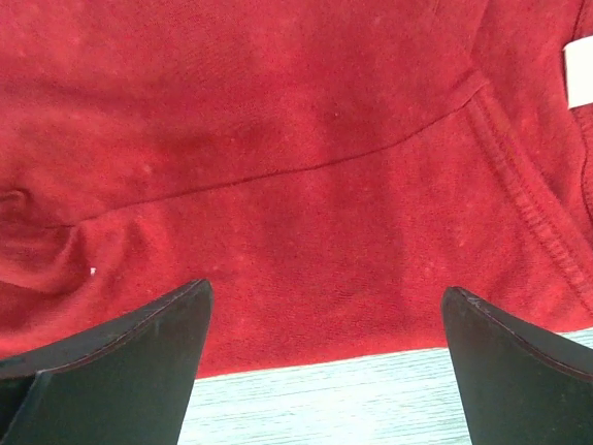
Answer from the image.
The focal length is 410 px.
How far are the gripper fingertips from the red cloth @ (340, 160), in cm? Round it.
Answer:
7 cm
